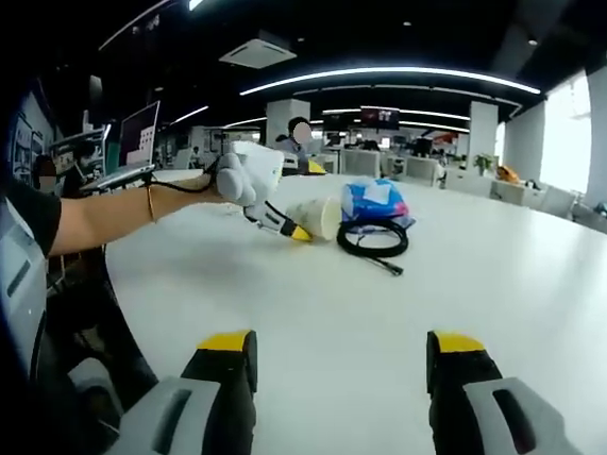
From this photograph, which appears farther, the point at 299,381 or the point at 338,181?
the point at 338,181

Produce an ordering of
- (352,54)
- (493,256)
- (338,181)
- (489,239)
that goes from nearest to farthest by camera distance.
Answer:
(493,256) < (489,239) < (338,181) < (352,54)

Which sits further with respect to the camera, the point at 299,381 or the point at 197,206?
the point at 197,206

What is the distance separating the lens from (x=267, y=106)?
17.772 ft

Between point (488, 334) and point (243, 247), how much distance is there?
1.230 ft

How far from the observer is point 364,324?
20.0cm

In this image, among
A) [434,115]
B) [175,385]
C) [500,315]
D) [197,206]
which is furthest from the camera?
[434,115]

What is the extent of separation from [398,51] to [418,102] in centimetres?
188.6

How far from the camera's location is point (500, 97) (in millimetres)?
2950

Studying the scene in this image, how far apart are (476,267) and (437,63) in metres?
4.38

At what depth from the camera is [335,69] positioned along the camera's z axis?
3618 mm

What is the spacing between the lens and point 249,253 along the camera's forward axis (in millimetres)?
356

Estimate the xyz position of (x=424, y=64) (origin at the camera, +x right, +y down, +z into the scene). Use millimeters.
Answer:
(2038, -3009, 2817)

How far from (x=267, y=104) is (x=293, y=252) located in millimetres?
6128

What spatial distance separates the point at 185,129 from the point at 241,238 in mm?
6414

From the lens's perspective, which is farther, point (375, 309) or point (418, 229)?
point (418, 229)

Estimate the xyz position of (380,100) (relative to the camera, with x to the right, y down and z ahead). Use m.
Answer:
(1.786, -3.188, 4.705)

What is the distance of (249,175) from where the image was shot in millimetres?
242

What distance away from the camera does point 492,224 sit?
1.505 ft

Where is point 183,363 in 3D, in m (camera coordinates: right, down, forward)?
(-0.112, 0.117, 0.153)

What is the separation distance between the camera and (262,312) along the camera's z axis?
226mm

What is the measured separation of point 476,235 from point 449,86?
16.890 ft

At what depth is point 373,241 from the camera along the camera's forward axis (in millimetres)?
380
